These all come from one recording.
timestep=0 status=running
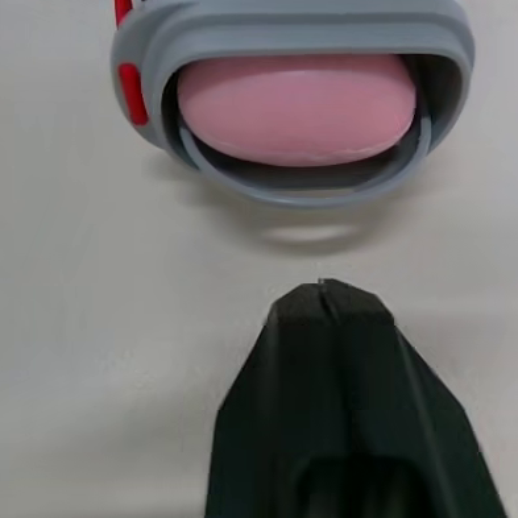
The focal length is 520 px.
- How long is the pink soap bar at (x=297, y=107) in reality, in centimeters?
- 4.2 centimeters
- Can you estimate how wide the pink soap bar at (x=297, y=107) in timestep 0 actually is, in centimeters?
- 1.9 centimeters
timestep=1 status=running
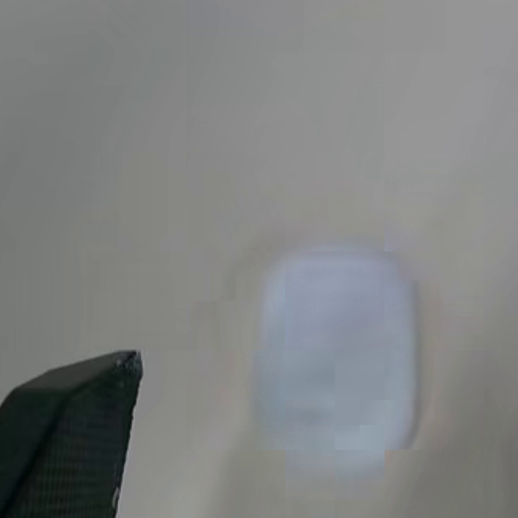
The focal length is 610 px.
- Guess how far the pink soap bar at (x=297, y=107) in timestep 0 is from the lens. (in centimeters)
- 8.7 centimeters
